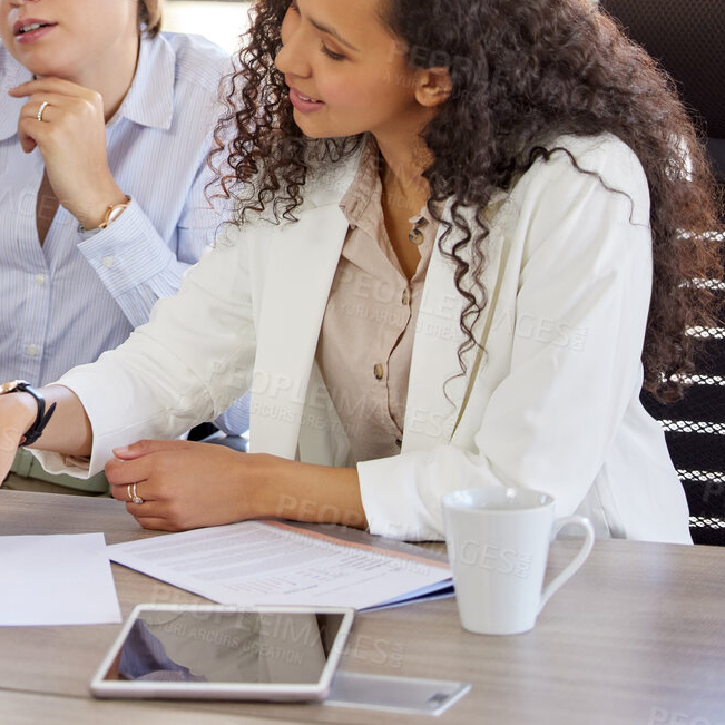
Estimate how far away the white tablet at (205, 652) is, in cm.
295.0
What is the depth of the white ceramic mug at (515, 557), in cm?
298.3
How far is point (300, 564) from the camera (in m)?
3.139
